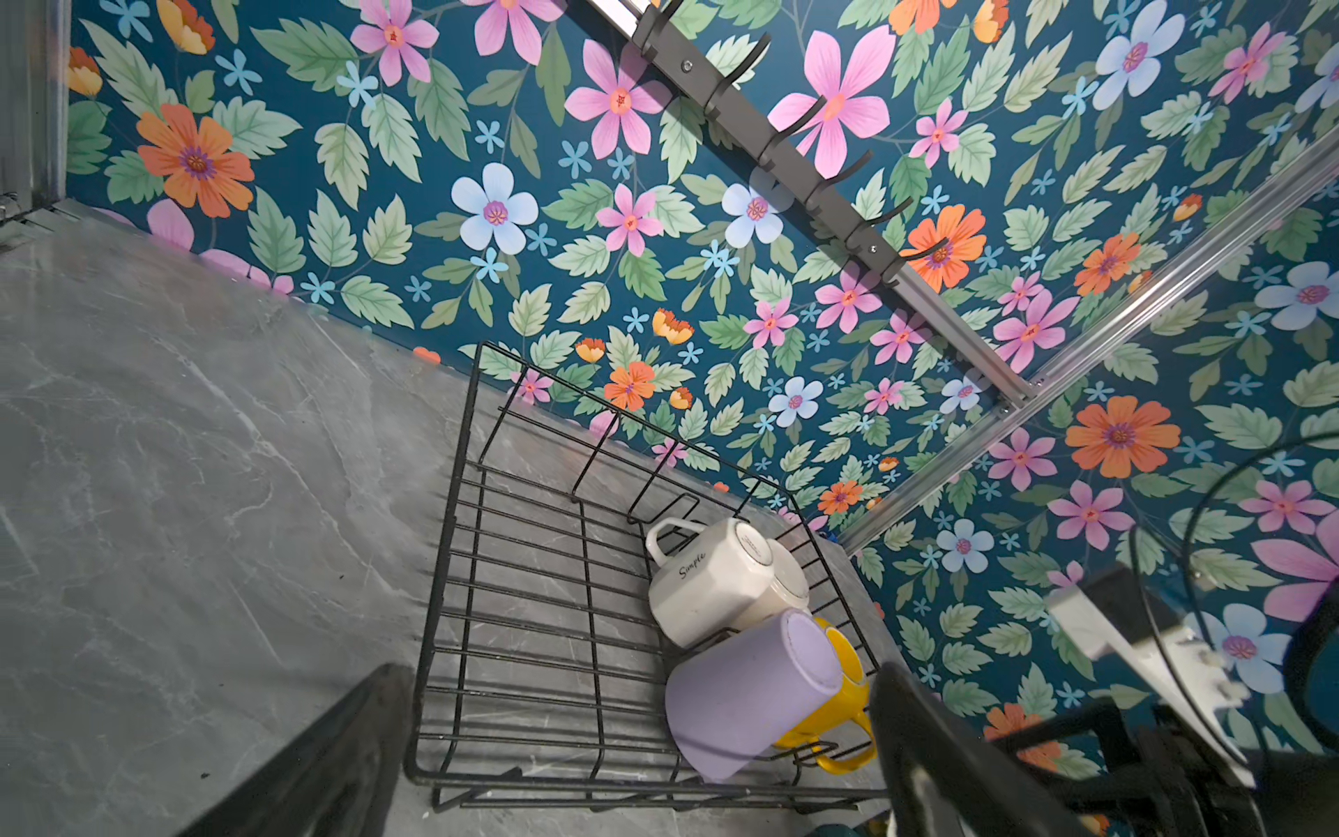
The physical length of the lilac tumbler @ column 755, row 684 comes to roughly 0.145 meters.
The distance from the camera to the lilac tumbler @ column 755, row 684 is 0.342 meters.
The estimated depth of the plain white mug @ column 708, row 582 from the camera is 0.419 meters.
